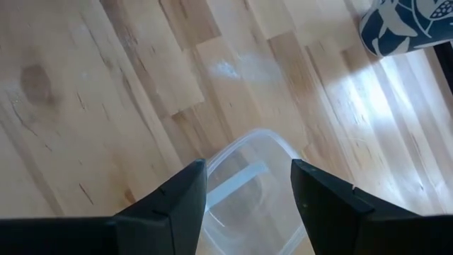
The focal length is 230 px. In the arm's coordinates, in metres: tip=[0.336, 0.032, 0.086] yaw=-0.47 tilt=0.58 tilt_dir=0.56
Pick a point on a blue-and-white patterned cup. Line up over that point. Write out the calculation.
Blue-and-white patterned cup: at (406, 25)
Going straight down, the gripper lands at: (205, 163)
Error right in the picture ≈ 0.199 m
Error up in the picture ≈ 0.141 m
Picture right, in the arm's axes = (cos(yaw), sin(yaw)) = (cos(-0.47), sin(-0.47)) = (0.892, -0.453)
Picture up, in the arm's axes = (-sin(yaw), cos(yaw)) = (0.453, 0.892)
Move = error right × picture right + error up × picture up = 0.199 × (0.892, -0.453) + 0.141 × (0.453, 0.892) = (0.241, 0.036) m
Goal = tip + move = (0.336, 0.032) + (0.241, 0.036) = (0.577, 0.068) m
Distance to move = √(0.241² + 0.036²) = 0.244 m
Lined up before the move (within 0.02 m)? 0.244 ≥ 0.02, so no
